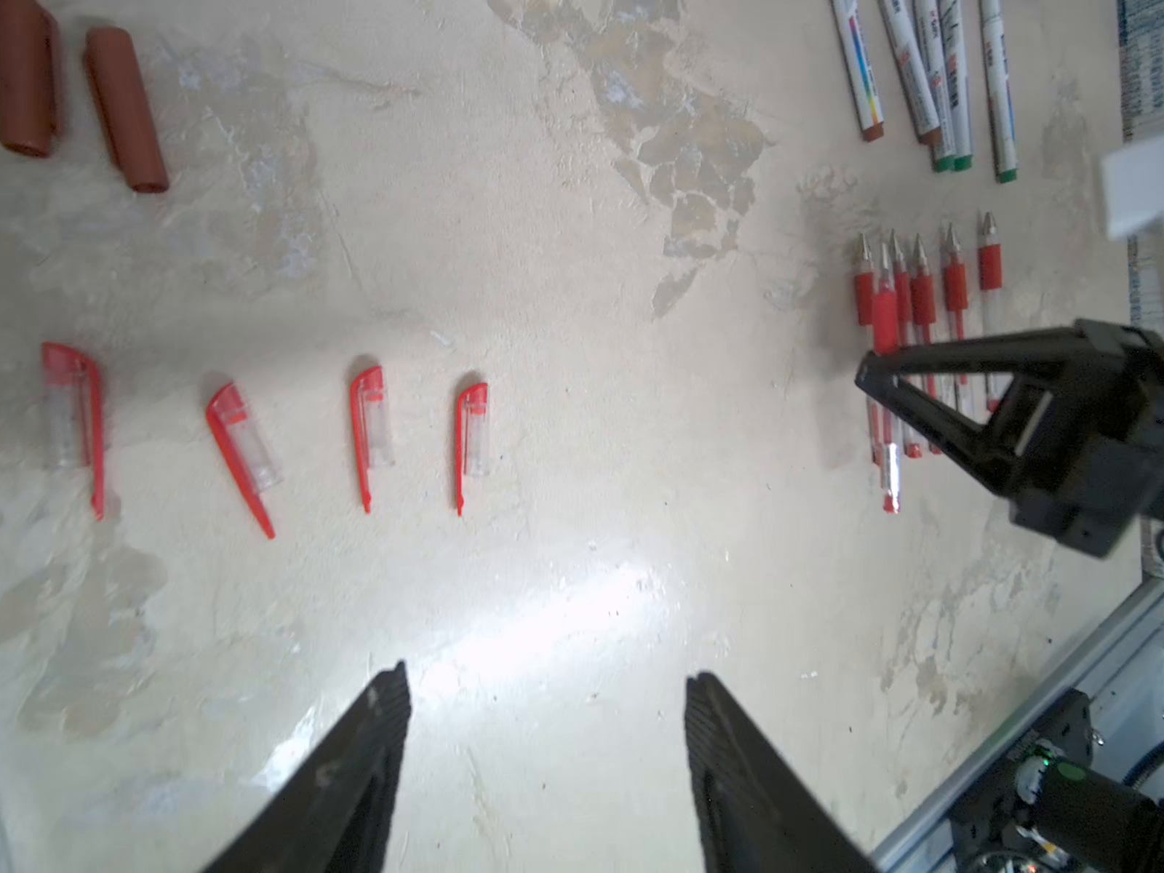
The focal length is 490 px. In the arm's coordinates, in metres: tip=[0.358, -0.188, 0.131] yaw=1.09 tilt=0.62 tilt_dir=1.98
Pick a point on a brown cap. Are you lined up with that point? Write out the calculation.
Brown cap: pixel (23, 31)
Going straight down, the gripper lands at: (436, 556)
Error right in the picture ≈ -0.120 m
Error up in the picture ≈ 0.157 m
Picture right, in the arm's axes = (cos(yaw), sin(yaw)) = (cos(1.09), sin(1.09)) = (0.462, 0.887)
Picture up, in the arm's axes = (-sin(yaw), cos(yaw)) = (-0.887, 0.462)
Move = error right × picture right + error up × picture up = -0.120 × (0.462, 0.887) + 0.157 × (-0.887, 0.462) = (-0.195, -0.034) m
Target = tip + move = (0.358, -0.188) + (-0.195, -0.034) = (0.163, -0.222) m
Length of the move = √((-0.195)² + (-0.034)²) = 0.198 m
Lined up (within 0.02 m)? 0.198 ≥ 0.02, so no
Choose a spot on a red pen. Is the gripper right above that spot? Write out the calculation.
Red pen: pixel (989, 259)
Going straight down, the gripper lands at: (436, 556)
Error right in the picture ≈ 0.386 m
Error up in the picture ≈ 0.158 m
Picture right, in the arm's axes = (cos(yaw), sin(yaw)) = (cos(1.09), sin(1.09)) = (0.462, 0.887)
Picture up, in the arm's axes = (-sin(yaw), cos(yaw)) = (-0.887, 0.462)
Move = error right × picture right + error up × picture up = 0.386 × (0.462, 0.887) + 0.158 × (-0.887, 0.462) = (0.038, 0.415) m
Target = tip + move = (0.358, -0.188) + (0.038, 0.415) = (0.396, 0.227) m
Length of the move = √(0.038² + 0.415²) = 0.417 m
Lined up (within 0.02 m)? 0.417 ≥ 0.02, so no
